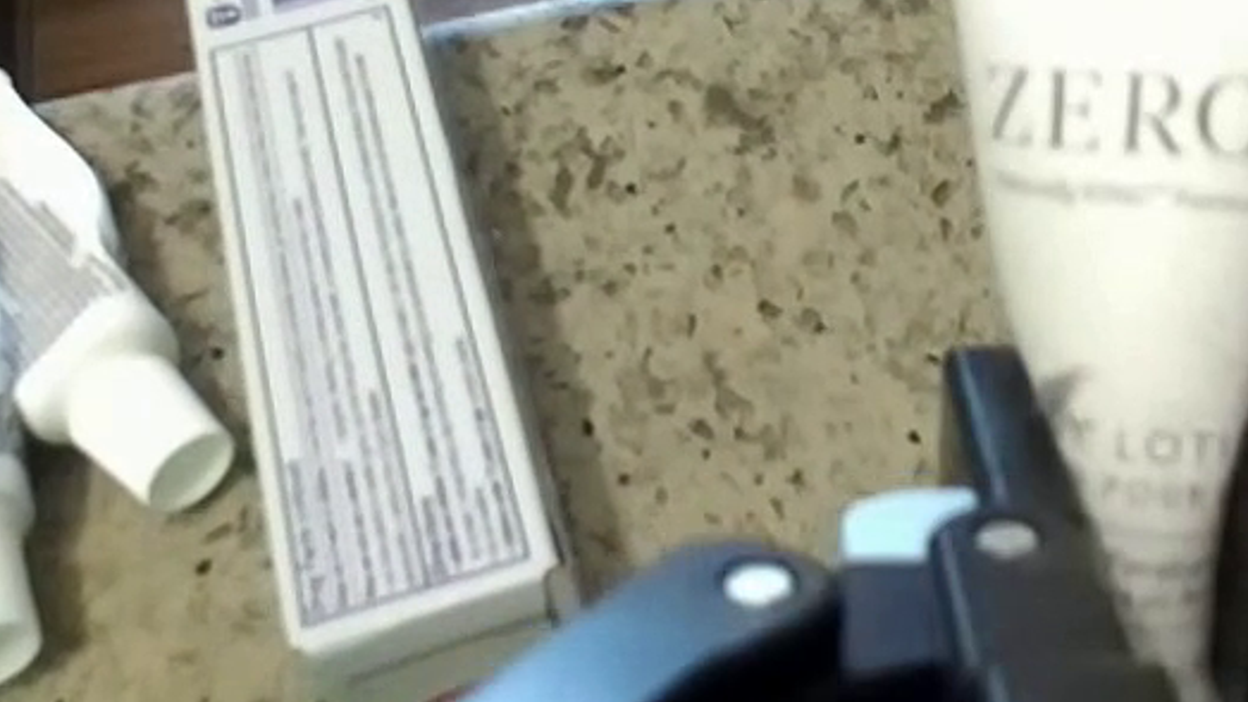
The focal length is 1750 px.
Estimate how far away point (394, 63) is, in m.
0.27
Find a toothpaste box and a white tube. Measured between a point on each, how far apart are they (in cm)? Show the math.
Toothpaste box: at (380, 290), depth ≈ 24.4 cm
White tube: at (1191, 48), depth ≈ 14.0 cm
Gap across the image ≈ 9.1 cm
Depth gap = 24.4 − 14.0 = 10.4 cm
Straight-line distance = √(gap across the image² + depth gap²) = √(9.1² + 10.4²) = 13.8 cm
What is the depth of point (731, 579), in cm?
11.9
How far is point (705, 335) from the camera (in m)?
0.27
